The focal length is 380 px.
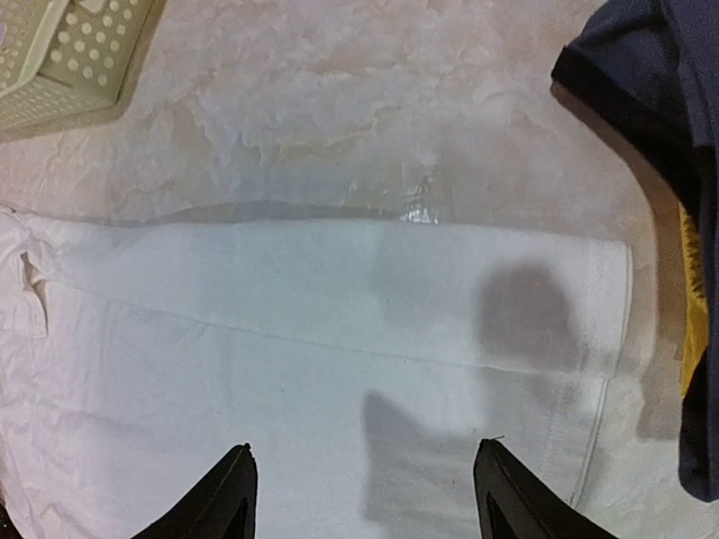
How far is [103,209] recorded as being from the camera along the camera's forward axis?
9.30 inches

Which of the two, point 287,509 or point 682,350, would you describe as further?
point 287,509

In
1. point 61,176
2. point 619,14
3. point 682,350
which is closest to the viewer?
point 619,14

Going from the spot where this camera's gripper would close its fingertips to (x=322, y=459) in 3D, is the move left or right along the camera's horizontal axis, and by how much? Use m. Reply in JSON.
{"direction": "left", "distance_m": 0.022}

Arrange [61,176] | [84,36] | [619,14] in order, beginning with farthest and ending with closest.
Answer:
[61,176], [84,36], [619,14]

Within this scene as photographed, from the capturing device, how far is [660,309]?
0.14 m

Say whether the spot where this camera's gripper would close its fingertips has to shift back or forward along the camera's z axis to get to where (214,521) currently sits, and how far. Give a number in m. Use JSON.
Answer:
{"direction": "back", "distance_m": 0.030}

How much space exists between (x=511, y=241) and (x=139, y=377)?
24.0cm

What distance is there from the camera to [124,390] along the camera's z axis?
226 mm

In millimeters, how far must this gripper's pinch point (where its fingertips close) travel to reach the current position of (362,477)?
105

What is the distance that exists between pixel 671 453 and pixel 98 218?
0.39 metres

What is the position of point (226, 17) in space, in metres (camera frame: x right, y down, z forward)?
(-0.093, -0.172, 0.213)

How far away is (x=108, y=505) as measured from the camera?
0.780 ft

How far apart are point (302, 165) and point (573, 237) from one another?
0.14 meters

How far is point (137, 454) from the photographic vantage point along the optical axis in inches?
8.82

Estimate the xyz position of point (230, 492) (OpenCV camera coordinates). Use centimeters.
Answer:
(-3.0, 5.1, 7.4)

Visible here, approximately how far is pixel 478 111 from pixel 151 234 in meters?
0.20

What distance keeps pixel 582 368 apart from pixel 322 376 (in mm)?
127

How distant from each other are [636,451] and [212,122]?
0.30 m

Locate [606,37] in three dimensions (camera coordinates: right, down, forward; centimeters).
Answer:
(10.6, -10.0, 12.1)

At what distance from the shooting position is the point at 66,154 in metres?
0.26

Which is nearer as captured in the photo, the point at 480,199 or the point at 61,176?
the point at 480,199

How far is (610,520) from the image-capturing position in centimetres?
14.4

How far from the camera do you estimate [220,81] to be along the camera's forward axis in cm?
21.1

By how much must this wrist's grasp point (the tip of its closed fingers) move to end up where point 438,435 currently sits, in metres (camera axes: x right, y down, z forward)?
(0.036, 0.028, 0.079)

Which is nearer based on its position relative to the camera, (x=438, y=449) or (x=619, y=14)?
(x=619, y=14)

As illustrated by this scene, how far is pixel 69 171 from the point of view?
254 millimetres
